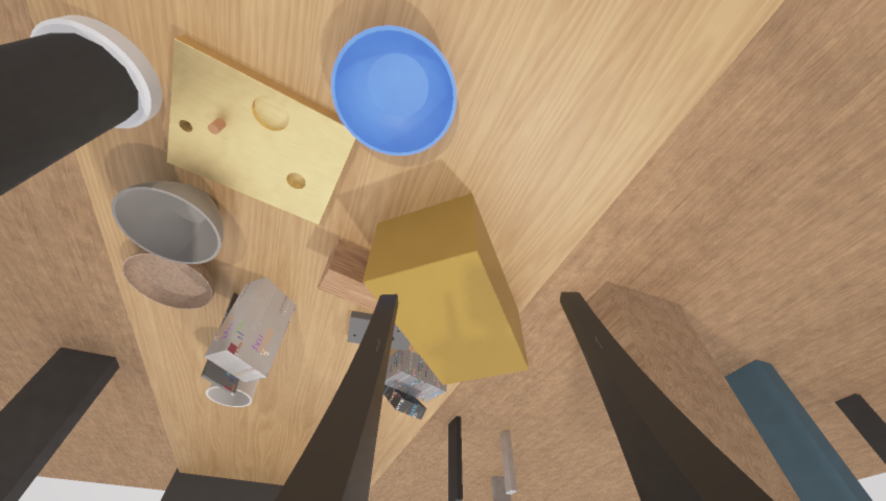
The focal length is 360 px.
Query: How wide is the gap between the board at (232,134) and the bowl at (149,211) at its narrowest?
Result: 0.6 inches
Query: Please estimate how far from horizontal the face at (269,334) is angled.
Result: 90°
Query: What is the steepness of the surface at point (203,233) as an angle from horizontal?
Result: 54°
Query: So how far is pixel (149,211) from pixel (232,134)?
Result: 6.1 inches
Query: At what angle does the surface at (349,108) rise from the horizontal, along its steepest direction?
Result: 61°
